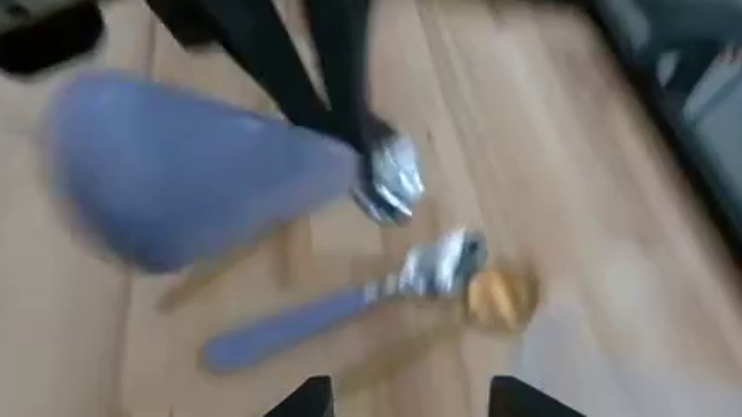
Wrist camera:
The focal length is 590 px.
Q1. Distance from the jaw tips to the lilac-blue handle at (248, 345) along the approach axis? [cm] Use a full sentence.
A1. The gripper's remaining advance to be level with the lilac-blue handle at (248, 345) is 15 centimeters.

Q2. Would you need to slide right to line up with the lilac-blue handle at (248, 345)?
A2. no

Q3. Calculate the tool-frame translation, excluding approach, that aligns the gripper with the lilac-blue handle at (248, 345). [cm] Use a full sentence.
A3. The in-plane displacement from the gripper axis to the lilac-blue handle at (248, 345) amounts to 7 centimeters to the left and 6 centimeters down.

